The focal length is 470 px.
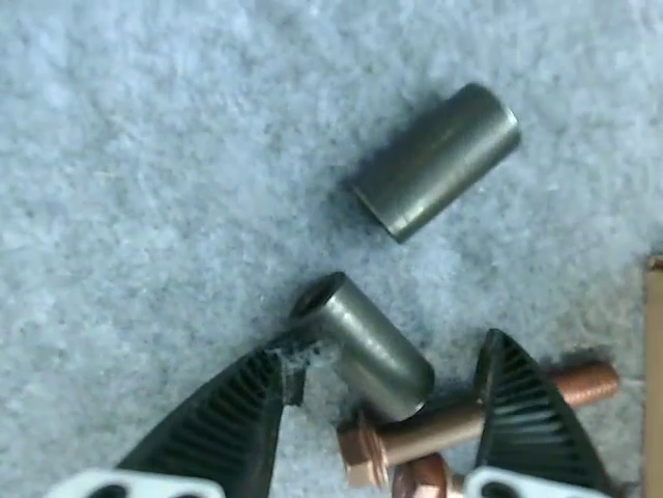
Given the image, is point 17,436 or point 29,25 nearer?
point 29,25

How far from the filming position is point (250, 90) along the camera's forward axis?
0.100m

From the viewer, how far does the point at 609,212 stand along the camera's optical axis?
0.114 m

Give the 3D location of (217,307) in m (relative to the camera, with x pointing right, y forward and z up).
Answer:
(-0.030, 0.111, -0.014)

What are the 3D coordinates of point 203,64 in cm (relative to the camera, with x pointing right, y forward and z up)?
(-2.9, 9.7, 3.8)

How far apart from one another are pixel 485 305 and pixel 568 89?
53 mm

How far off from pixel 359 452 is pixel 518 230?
0.216 ft

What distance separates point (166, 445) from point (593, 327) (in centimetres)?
10.5

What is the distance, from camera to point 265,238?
108mm

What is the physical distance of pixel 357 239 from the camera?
0.360ft

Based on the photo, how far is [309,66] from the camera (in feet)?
0.326

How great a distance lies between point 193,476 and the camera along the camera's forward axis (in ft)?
0.257

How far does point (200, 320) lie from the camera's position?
0.365 feet

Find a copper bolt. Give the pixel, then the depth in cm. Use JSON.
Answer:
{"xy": [435, 430], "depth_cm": 11.4}

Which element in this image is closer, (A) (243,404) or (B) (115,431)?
(A) (243,404)

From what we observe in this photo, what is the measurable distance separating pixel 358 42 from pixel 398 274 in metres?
0.053

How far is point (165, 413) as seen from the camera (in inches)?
4.60
